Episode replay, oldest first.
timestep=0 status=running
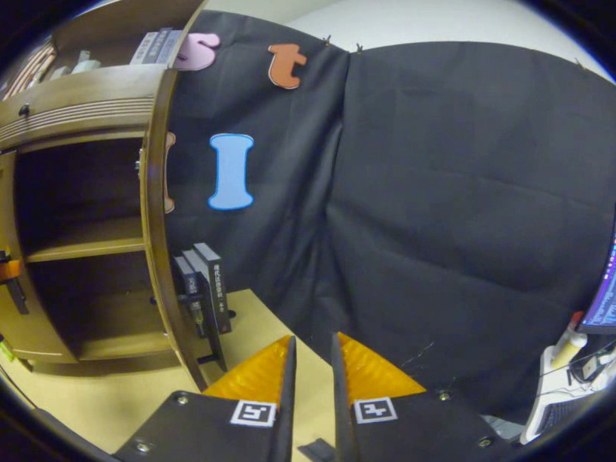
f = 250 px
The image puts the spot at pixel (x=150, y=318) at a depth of 499 mm.
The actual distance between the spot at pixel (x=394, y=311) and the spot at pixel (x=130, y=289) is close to 934 mm.
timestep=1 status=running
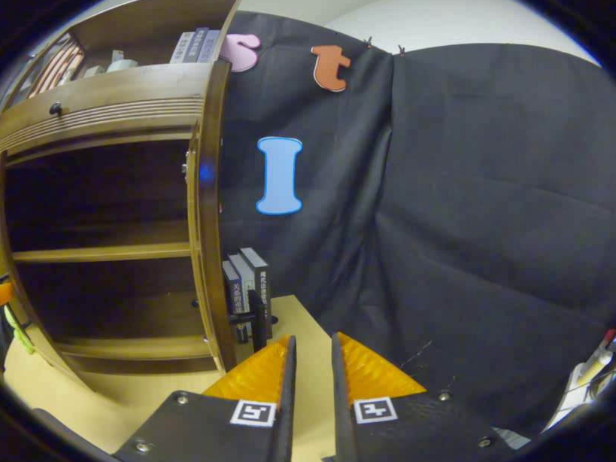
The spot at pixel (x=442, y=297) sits 715 mm from the camera.
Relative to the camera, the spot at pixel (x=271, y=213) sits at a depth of 822 mm.
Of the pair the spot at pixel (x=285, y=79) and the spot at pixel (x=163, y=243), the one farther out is the spot at pixel (x=285, y=79).
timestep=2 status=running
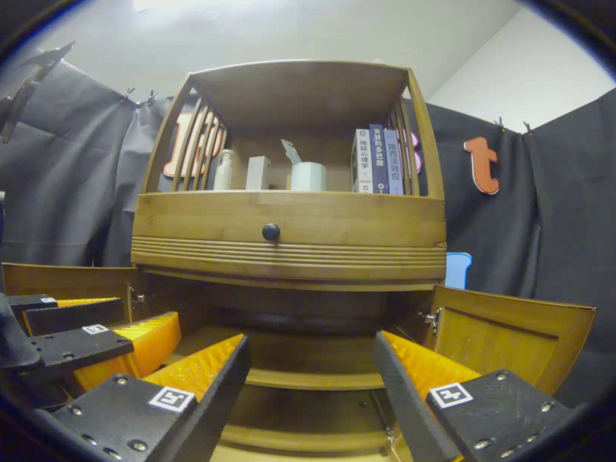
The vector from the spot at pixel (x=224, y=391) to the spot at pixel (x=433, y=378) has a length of 101 mm.
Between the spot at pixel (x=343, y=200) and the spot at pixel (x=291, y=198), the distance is 63 mm.
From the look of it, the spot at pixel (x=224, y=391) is 88 mm from the camera.
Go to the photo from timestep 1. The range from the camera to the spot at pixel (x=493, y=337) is 509 mm.
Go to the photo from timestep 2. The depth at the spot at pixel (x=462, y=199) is 753 mm.
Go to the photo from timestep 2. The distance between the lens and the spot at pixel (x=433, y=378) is 82 mm.
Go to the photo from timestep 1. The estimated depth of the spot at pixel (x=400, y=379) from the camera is 80 mm.
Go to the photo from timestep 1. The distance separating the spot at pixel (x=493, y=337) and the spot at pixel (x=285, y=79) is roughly 1189 mm.
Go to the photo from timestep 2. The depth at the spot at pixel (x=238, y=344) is 133 mm.
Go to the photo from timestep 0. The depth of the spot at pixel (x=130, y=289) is 606 mm.
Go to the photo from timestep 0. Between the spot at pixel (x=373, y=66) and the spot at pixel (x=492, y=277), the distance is 961 mm.
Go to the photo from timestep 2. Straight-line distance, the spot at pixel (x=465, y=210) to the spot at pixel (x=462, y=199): 49 mm.
